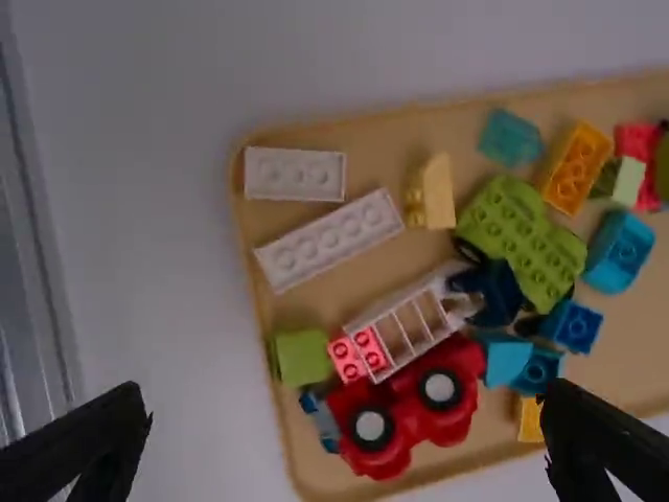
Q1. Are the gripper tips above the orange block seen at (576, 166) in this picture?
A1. no

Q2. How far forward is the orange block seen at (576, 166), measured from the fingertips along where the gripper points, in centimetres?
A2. 22.4 centimetres

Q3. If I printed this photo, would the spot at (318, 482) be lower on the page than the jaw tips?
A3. yes

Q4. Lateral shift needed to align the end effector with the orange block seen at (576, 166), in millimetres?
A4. right 169 millimetres

